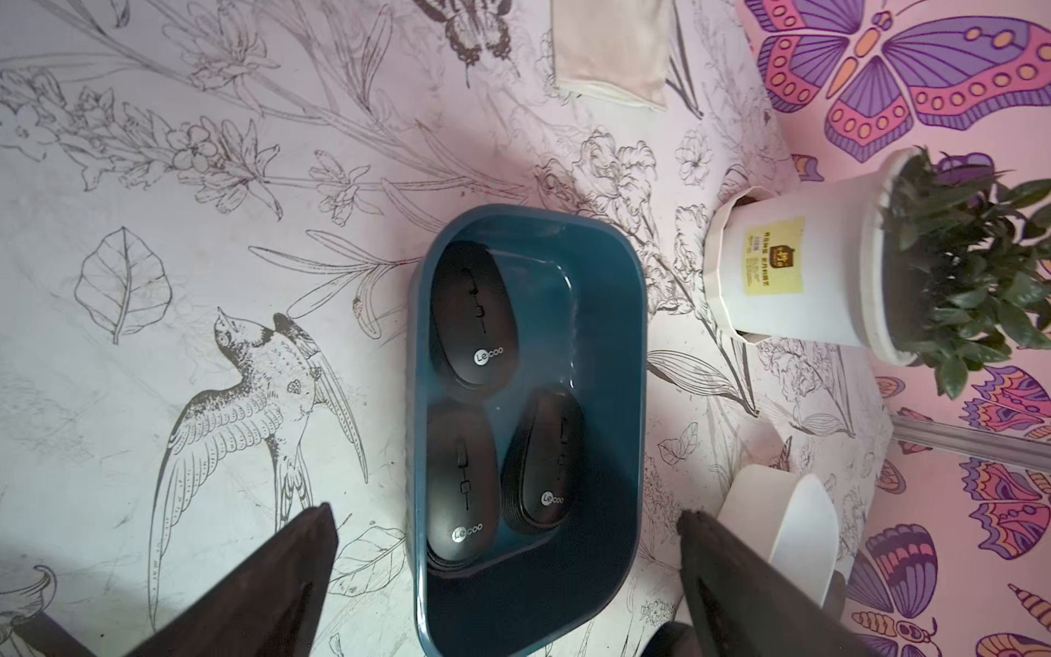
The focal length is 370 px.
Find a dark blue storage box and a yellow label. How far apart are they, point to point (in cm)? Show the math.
Dark blue storage box: at (545, 580), depth ≈ 27.1 cm
Yellow label: at (775, 240), depth ≈ 33.9 cm
Difference in the image plane ≈ 33.1 cm
Depth difference = 33.9 − 27.1 = 6.8 cm
Distance = √(difference in the image plane² + depth difference²) = √(33.1² + 6.8²) = 33.8 cm
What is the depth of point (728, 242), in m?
0.38
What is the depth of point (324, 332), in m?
0.22
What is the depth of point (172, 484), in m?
0.18
